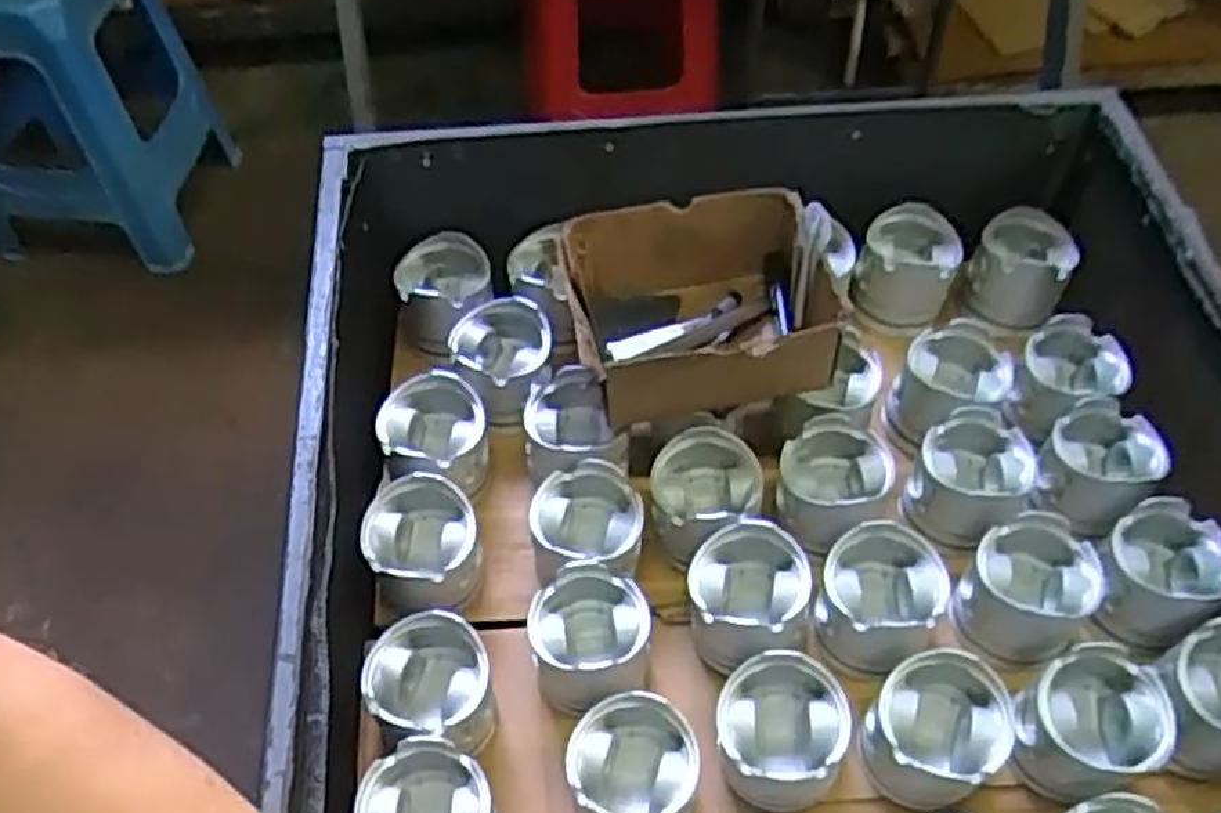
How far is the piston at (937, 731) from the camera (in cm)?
72.8
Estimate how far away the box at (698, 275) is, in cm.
85.7
